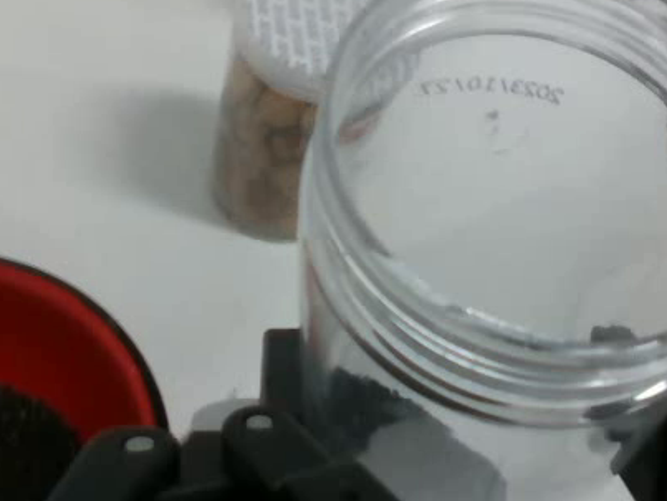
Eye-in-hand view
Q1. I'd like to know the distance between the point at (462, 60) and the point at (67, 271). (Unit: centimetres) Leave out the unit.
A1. 29.0

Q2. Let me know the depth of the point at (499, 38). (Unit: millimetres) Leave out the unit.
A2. 167

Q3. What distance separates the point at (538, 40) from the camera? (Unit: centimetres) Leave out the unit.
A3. 16.7

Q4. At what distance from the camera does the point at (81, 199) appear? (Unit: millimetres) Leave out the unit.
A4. 438

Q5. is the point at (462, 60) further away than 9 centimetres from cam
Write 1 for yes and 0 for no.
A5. 1

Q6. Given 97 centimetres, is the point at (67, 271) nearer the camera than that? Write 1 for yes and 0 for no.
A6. 1

